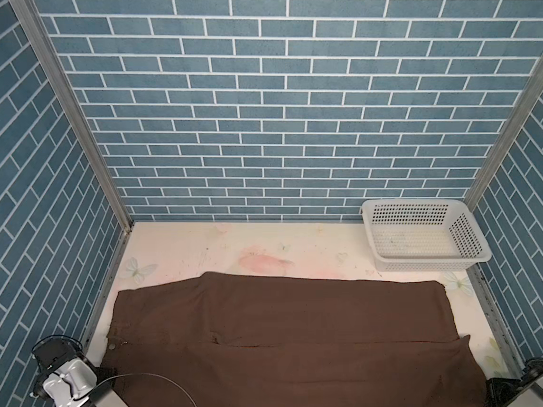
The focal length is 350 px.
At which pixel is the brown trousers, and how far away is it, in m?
(220, 350), 0.909 m
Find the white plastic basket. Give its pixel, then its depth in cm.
(404, 235), 120.0 cm
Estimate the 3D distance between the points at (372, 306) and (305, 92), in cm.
61.2
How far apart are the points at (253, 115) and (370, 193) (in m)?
0.469
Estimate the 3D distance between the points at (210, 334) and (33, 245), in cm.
46.0
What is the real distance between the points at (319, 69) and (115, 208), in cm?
80.0
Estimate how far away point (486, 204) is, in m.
1.130
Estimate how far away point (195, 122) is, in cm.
97.9
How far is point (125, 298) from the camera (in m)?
1.017
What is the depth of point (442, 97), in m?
0.930
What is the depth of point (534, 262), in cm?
91.7
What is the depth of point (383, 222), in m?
1.200
